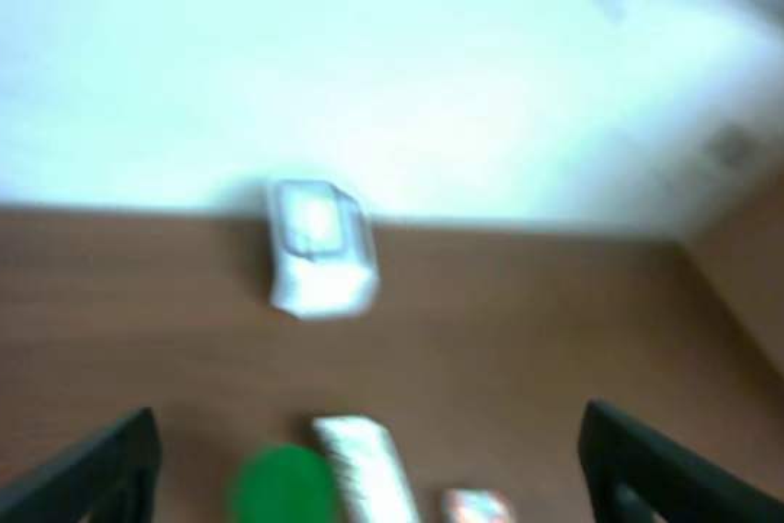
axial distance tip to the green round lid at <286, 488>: 14.7 centimeters
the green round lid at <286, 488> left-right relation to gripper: left
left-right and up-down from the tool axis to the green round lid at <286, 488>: 5.8 centimeters left / 20.5 centimeters down
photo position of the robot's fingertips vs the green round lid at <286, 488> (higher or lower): higher
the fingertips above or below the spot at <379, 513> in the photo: above
